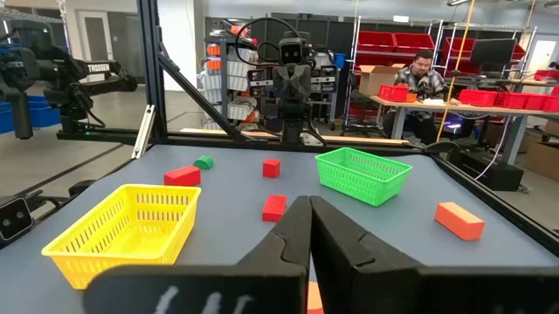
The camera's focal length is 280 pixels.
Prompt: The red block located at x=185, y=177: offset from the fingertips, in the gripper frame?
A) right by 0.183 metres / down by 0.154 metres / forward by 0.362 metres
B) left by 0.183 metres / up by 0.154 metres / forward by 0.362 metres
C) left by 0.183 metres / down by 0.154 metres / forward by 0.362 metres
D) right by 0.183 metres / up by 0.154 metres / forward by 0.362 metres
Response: C) left by 0.183 metres / down by 0.154 metres / forward by 0.362 metres

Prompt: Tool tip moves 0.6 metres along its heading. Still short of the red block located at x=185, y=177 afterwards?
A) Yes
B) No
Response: B) No

